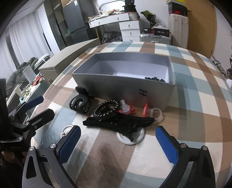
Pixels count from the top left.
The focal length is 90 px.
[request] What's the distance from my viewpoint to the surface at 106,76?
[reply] Looking through the camera, the surface at 106,76 is about 13.4 centimeters away.
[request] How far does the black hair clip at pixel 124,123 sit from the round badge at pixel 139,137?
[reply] The Euclidean distance from the round badge at pixel 139,137 to the black hair clip at pixel 124,123 measures 3.2 centimeters.
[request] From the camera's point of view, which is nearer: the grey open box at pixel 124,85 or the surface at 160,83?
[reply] Of the surface at 160,83 and the grey open box at pixel 124,85, the one nearer the lens is the surface at 160,83.
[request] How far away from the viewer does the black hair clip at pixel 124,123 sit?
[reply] The black hair clip at pixel 124,123 sits 13.0 centimeters from the camera.
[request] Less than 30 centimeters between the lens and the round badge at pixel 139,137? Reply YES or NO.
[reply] YES.
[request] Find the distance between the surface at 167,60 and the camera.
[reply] The camera sees the surface at 167,60 at a depth of 15.4 centimeters.
